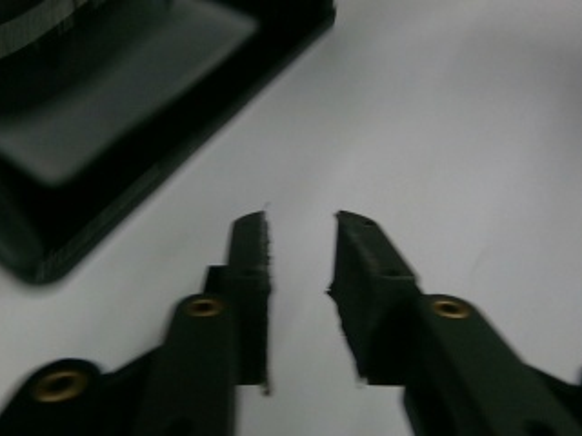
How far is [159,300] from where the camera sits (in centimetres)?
16.8

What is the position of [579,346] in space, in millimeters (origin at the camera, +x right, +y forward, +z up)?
(127, 181, -57)

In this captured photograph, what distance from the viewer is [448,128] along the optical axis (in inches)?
9.81

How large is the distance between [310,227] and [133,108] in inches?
4.93

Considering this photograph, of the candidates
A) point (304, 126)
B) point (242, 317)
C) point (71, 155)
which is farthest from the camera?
point (304, 126)

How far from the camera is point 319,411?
0.502 ft

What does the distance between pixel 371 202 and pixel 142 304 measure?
124mm

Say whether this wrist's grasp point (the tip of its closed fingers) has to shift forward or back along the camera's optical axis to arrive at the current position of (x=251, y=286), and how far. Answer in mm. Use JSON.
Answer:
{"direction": "back", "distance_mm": 38}

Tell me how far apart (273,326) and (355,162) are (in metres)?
0.105

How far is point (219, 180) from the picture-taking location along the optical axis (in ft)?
0.676

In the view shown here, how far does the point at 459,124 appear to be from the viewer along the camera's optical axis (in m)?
0.252

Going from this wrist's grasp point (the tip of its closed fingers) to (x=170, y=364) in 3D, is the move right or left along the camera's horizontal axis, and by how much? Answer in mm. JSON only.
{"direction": "left", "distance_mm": 20}

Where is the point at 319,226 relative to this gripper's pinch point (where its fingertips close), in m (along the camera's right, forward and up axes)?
(0.011, 0.085, 0.003)

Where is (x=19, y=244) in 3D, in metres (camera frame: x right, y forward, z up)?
(-0.106, 0.147, -0.010)

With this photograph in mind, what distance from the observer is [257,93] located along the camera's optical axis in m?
0.239

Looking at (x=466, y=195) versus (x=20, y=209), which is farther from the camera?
(x=466, y=195)

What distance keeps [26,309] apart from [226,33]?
21.3 cm

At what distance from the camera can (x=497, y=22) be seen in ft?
1.063

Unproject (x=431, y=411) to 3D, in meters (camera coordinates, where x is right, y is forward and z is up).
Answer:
(0.023, 0.066, -0.032)

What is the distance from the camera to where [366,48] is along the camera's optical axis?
0.932ft

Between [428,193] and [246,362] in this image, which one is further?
[428,193]

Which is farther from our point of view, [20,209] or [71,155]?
[71,155]

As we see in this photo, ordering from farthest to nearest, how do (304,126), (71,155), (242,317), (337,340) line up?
(304,126) > (71,155) > (337,340) > (242,317)

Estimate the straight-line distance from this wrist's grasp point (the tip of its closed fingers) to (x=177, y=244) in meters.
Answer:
0.090

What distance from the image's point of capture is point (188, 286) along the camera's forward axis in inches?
6.82

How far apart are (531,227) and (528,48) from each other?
0.569 ft

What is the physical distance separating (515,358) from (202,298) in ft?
0.169
